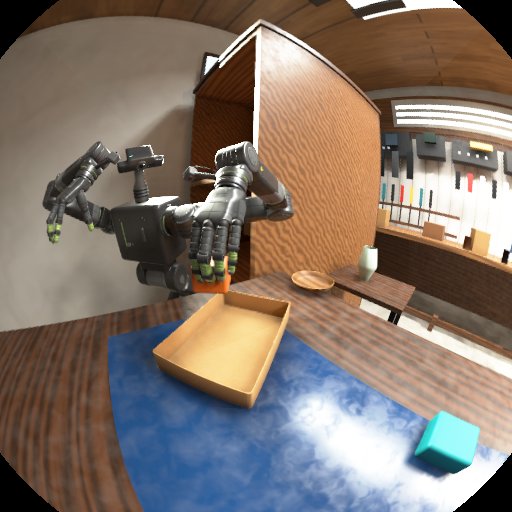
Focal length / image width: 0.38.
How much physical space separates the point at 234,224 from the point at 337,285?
1032mm

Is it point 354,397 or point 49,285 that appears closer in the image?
point 354,397

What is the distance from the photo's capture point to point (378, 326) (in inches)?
19.97

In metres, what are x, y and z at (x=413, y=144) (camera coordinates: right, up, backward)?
(2.279, 1.613, -1.828)

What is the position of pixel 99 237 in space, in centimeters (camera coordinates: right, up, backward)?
(-132.6, 15.7, -127.3)

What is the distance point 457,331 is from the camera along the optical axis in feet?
3.721

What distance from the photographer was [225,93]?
122.6cm

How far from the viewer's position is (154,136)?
1.306 m

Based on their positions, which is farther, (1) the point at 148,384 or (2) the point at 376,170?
(2) the point at 376,170

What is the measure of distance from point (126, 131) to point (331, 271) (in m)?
1.992

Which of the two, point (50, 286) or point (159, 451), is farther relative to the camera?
point (50, 286)

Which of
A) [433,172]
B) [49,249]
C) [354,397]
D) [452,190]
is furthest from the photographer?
[433,172]

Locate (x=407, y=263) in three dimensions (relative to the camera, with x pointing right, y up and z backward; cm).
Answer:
(198.2, -9.8, -201.0)

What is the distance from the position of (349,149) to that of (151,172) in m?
1.568

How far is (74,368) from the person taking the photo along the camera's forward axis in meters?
0.271

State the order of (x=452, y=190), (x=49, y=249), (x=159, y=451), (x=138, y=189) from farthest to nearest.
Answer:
1. (x=452, y=190)
2. (x=49, y=249)
3. (x=138, y=189)
4. (x=159, y=451)

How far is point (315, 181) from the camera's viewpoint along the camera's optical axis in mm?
957

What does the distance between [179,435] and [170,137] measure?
1.904 metres

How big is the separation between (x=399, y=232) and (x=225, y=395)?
6.783 ft

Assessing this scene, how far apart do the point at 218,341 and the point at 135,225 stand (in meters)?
0.529

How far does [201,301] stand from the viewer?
2.156 ft

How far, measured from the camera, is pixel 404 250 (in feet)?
6.652

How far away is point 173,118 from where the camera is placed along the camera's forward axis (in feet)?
4.393
